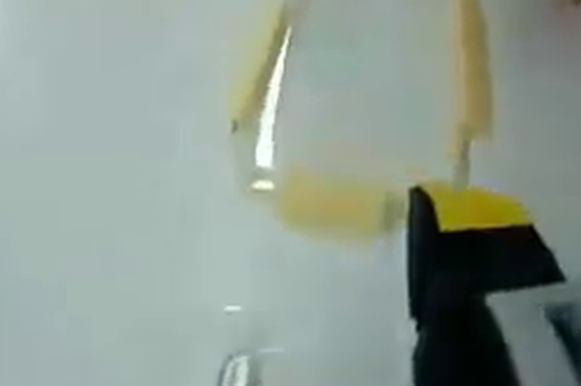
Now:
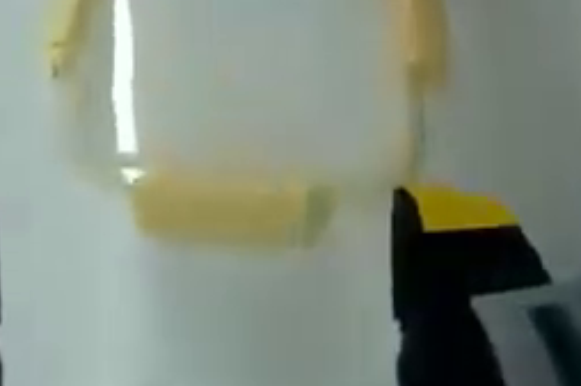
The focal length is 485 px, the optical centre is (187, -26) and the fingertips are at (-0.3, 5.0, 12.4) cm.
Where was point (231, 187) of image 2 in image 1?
[332, 194]
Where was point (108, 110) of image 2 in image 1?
[255, 143]
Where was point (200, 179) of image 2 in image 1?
[312, 188]
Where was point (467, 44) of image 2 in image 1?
[504, 112]
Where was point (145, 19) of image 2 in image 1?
[294, 97]
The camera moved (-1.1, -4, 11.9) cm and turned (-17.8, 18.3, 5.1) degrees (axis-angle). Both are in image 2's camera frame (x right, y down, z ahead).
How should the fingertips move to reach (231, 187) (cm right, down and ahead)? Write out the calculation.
Match in image 1: (332, 194)
Lens distortion: too large to triangulate
Depth ≈ 16.2 cm
Right of the camera ≈ 1.6 cm
Down from the camera ≈ 7.7 cm
Offset = (right, down, depth) - fingertips = (1.6, 7.7, 16.2) - (-0.3, 5.0, 12.4) = (1.9, 2.7, 3.8) cm
Is that point where the fingertips would close? no
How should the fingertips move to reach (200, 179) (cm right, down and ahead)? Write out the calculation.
Match in image 1: (312, 188)
Lens distortion: too large to triangulate
Depth ≈ 16.7 cm
Right of the camera ≈ 0.5 cm
Down from the camera ≈ 7.5 cm
Offset = (right, down, depth) - fingertips = (0.5, 7.5, 16.7) - (-0.3, 5.0, 12.4) = (0.8, 2.5, 4.3) cm
Is that point where the fingertips would close? no
